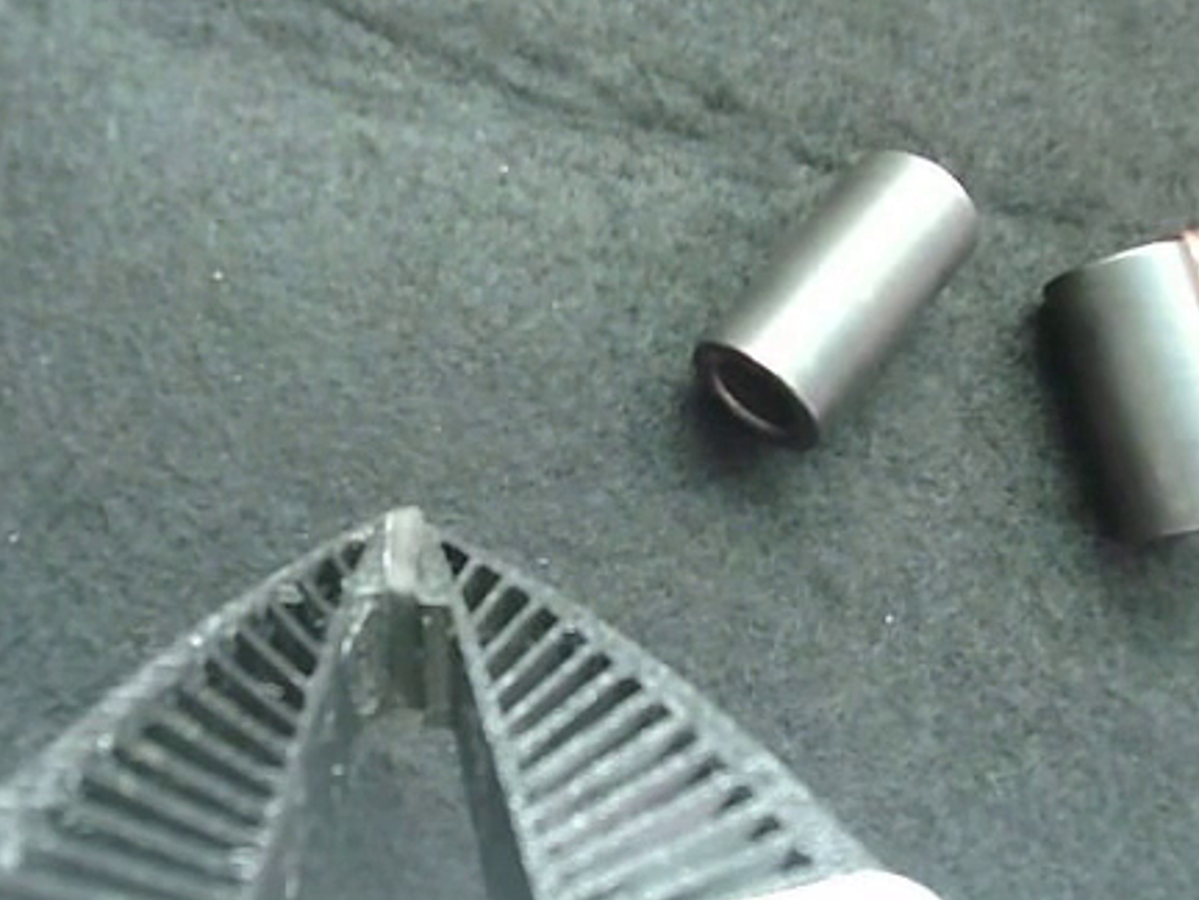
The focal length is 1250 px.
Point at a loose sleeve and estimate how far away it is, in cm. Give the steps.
Pixel: (839, 293)
Opposite edges: (736, 418), (943, 171)
Size in the image = √((943 − 736)² + (418 − 171)²) = 322 px
Real size ≈ 3.5 cm
Depth = focal length × real size ÷ size in the image = 1250 × 3.5 ÷ 322 = 13.6 cm
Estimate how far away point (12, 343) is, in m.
0.138
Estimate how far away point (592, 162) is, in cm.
15.2
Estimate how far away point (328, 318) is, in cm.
14.3
